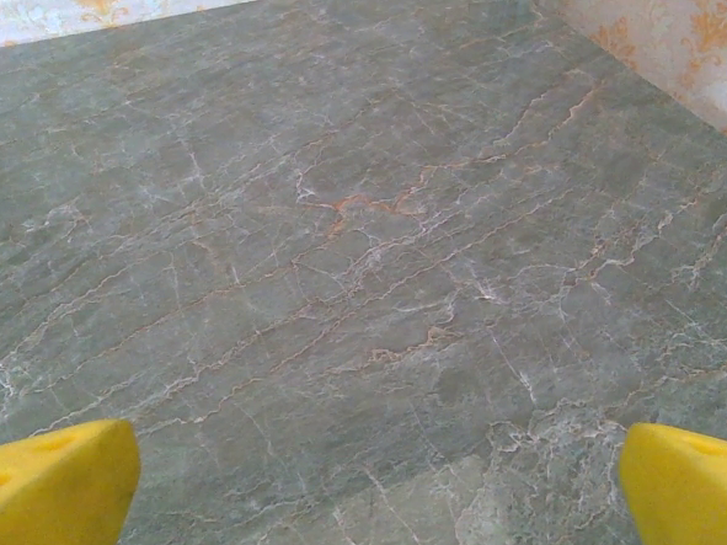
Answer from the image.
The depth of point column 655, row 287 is 7.5 inches.
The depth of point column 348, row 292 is 7.8 inches.
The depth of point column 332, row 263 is 8.3 inches.
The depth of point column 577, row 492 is 5.7 inches.
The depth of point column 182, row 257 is 8.5 inches.
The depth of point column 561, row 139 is 10.0 inches.
